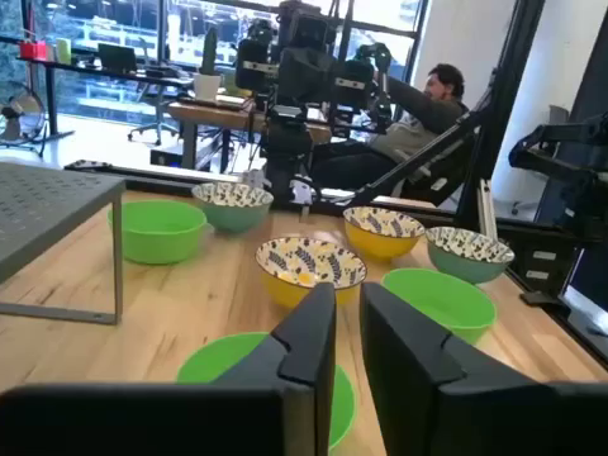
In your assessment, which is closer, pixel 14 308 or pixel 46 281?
pixel 14 308

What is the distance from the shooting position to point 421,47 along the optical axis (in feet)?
11.636

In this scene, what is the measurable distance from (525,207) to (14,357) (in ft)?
12.737

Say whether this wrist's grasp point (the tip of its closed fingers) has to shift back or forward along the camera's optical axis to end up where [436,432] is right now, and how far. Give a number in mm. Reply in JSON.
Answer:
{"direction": "back", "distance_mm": 51}

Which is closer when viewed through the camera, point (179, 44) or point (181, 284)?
point (181, 284)

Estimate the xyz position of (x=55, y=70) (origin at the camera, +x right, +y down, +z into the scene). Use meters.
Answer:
(-2.116, -1.341, 3.510)

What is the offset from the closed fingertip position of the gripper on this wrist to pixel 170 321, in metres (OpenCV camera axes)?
(-0.141, 0.070, 0.287)

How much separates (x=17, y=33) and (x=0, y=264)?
4291 millimetres

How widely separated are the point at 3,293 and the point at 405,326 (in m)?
0.449

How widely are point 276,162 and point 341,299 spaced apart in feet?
1.146

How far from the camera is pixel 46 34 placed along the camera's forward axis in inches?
136.04

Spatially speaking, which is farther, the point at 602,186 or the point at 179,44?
the point at 179,44

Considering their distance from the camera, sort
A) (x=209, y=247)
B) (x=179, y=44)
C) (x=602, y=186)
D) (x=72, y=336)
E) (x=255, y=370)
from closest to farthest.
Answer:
(x=255, y=370) → (x=72, y=336) → (x=209, y=247) → (x=602, y=186) → (x=179, y=44)

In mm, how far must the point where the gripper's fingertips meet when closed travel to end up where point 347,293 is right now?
336

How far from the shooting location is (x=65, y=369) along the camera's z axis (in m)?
0.318

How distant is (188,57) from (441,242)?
3342 mm

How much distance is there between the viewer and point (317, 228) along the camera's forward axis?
0.691 meters

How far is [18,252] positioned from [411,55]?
3.868m

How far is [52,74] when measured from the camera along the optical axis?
353.5 cm

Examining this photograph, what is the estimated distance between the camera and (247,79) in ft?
1.785

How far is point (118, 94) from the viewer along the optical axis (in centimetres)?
355.8

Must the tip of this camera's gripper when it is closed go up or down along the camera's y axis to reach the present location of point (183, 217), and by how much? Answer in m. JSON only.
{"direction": "up", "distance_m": 0.035}

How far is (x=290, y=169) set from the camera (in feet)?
2.393

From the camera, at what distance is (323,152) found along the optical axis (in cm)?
190.0

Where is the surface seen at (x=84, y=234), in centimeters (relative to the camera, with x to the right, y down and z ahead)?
(-28.9, 0.9, 54.3)

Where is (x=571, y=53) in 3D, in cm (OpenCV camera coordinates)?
(205.1, -133.3, 308.0)

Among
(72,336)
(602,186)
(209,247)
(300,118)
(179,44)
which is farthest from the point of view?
(179,44)
